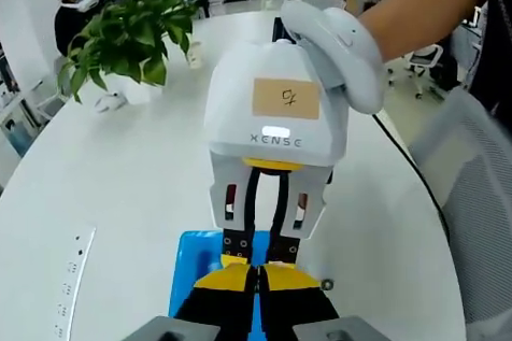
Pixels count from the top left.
Give the depth of the blue container seen at 199,253 relative to the camera.
=> About 27.2 cm.
Can you estimate how long the tan sticker seen at 278,97 is?
=> About 2.6 cm.
How far from the camera would you say the tan sticker seen at 278,97 is?
=> About 8.5 cm.
